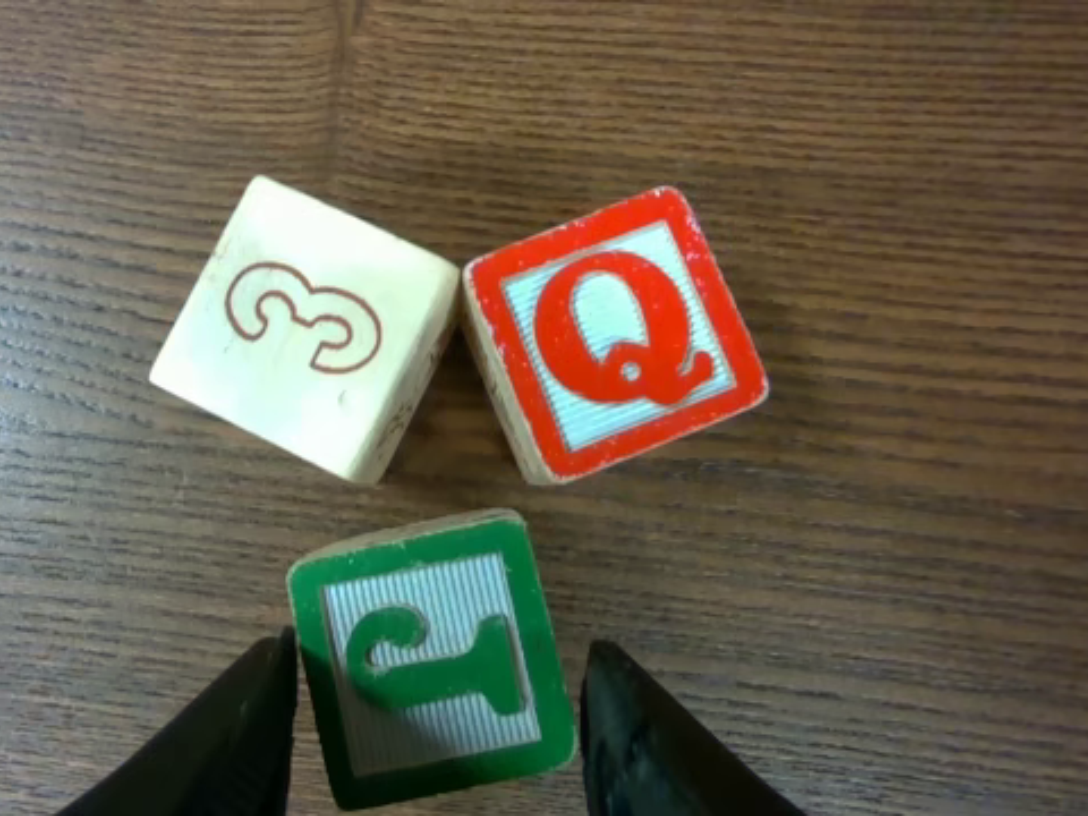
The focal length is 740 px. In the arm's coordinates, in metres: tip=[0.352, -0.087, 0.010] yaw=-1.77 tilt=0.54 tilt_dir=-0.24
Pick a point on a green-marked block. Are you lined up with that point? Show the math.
Green-marked block: at (425, 624)
Where the gripper would land: (438, 676)
Offset right in the picture ≈ -0.002 m
Offset up in the picture ≈ 0.009 m
Picture right, in the arm's axes = (cos(yaw), sin(yaw)) = (cos(-1.77), sin(-1.77)) = (-0.198, -0.980)
Picture up, in the arm's axes = (-sin(yaw), cos(yaw)) = (0.980, -0.198)
Move = offset right × picture right + offset up × picture up = -0.002 × (-0.198, -0.980) + 0.009 × (0.980, -0.198) = (0.009, 0.000) m
Goal = tip + move = (0.352, -0.087) + (0.009, 0.000) = (0.361, -0.087) m
Distance to move = √(0.009² + 0.000²) = 0.009 m
Lined up (within 0.02 m)? 0.009 < 0.02, so yes
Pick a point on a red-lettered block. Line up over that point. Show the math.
Red-lettered block: at (615, 352)
Where the gripper would land: (438, 676)
Offset right in the picture ≈ 0.021 m
Offset up in the picture ≈ 0.041 m
Picture right, in the arm's axes = (cos(yaw), sin(yaw)) = (cos(-1.77), sin(-1.77)) = (-0.198, -0.980)
Picture up, in the arm's axes = (-sin(yaw), cos(yaw)) = (0.980, -0.198)
Move = offset right × picture right + offset up × picture up = 0.021 × (-0.198, -0.980) + 0.041 × (0.980, -0.198) = (0.036, -0.029) m
Goal = tip + move = (0.352, -0.087) + (0.036, -0.029) = (0.388, -0.116) m
Distance to move = √(0.036² + (-0.029)²) = 0.046 m
Lined up before the move (within 0.02 m)? 0.046 ≥ 0.02, so no
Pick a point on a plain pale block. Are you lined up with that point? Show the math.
Plain pale block: at (313, 327)
Where the gripper would land: (438, 676)
Offset right in the picture ≈ -0.015 m
Offset up in the picture ≈ 0.044 m
Picture right, in the arm's axes = (cos(yaw), sin(yaw)) = (cos(-1.77), sin(-1.77)) = (-0.198, -0.980)
Picture up, in the arm's axes = (-sin(yaw), cos(yaw)) = (0.980, -0.198)
Move = offset right × picture right + offset up × picture up = -0.015 × (-0.198, -0.980) + 0.044 × (0.980, -0.198) = (0.046, 0.006) m
Goal = tip + move = (0.352, -0.087) + (0.046, 0.006) = (0.398, -0.081) m
Distance to move = √(0.046² + 0.006²) = 0.046 m
Lined up (within 0.02 m)? 0.046 ≥ 0.02, so no
